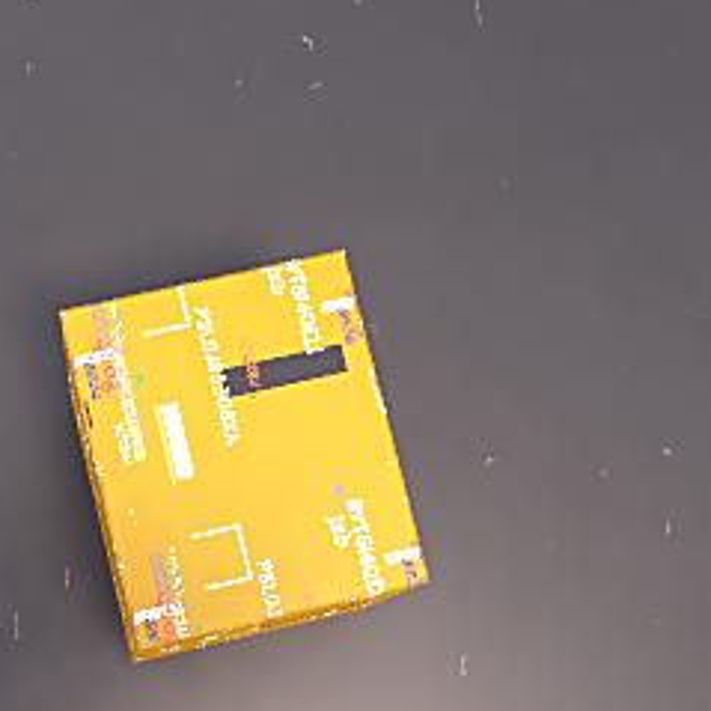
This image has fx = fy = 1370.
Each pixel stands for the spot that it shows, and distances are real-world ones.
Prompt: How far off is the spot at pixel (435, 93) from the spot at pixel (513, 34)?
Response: 31 millimetres.

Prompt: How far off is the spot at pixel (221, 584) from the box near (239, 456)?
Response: 29 millimetres.

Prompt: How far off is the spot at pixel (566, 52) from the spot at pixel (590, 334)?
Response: 88 millimetres.

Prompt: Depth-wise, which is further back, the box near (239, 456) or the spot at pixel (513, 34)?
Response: The spot at pixel (513, 34).

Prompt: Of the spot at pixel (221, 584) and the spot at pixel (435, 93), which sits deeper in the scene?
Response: The spot at pixel (435, 93).

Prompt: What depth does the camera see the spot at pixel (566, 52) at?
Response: 441 millimetres.

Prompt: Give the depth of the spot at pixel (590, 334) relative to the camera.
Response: 419 millimetres.

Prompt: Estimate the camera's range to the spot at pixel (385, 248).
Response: 415 millimetres.

